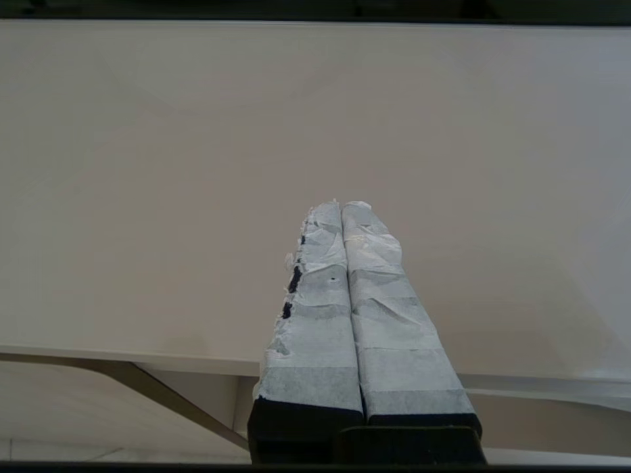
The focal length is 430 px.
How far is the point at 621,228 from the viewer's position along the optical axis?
0.253 meters

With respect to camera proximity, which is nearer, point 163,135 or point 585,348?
point 585,348

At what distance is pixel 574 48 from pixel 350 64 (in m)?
0.176

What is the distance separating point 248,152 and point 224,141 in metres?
0.020

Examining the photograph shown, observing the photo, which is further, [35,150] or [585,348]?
[35,150]

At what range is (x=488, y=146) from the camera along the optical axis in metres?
0.287

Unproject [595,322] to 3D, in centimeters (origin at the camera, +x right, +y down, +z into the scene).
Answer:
(14.6, 4.5, 22.4)

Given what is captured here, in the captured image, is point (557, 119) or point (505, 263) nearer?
point (505, 263)

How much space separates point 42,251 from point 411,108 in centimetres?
25.8

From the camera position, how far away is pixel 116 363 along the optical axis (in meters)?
0.223

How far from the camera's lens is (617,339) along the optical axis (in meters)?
0.219

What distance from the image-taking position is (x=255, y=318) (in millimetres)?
226

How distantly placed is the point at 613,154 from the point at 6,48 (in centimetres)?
46.6

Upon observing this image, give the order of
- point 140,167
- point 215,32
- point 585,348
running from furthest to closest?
1. point 215,32
2. point 140,167
3. point 585,348

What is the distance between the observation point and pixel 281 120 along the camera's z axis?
0.301m

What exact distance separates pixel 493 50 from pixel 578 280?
0.648ft

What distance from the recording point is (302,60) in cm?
33.4

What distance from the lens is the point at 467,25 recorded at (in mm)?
355

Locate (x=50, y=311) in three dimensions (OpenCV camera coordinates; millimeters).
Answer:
(-145, 41, 228)

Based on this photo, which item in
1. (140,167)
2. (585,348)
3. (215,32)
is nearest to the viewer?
(585,348)

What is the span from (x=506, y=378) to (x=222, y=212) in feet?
0.592

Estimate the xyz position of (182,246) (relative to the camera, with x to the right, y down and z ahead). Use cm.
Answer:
(-7.8, 0.6, 24.9)

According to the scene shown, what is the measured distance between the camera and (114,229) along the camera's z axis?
0.838 feet
